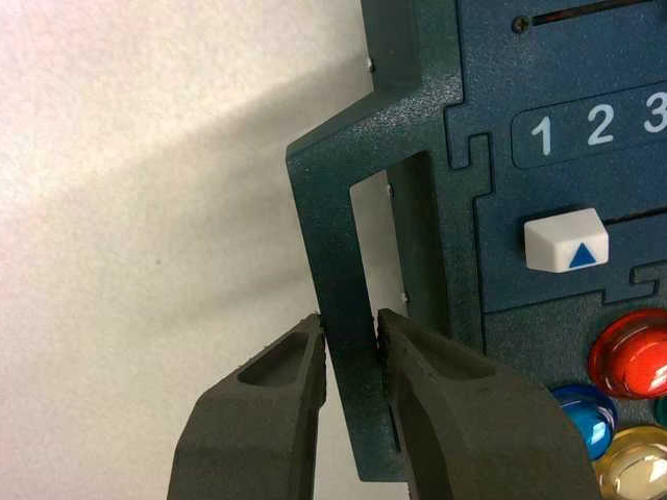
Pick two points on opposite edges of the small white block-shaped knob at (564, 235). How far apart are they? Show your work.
Real size ≈ 1.5 cm
Edge pixels: (560, 215), (571, 270)
Size in pixels = √((571 − 560)² + (270 − 215)²) = 56 px
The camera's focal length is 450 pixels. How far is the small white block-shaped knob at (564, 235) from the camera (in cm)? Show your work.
Depth = focal length × real size / size in pixels = 450 × 1.5 / 56 = 12.1 cm
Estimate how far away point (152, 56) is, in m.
0.184
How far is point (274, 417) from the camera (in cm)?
7.8
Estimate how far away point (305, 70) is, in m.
0.189
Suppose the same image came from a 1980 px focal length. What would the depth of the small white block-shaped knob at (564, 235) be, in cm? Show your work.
Depth = focal length × real size / size in pixels = 1980 × 1.5 / 56 = 53.0 cm
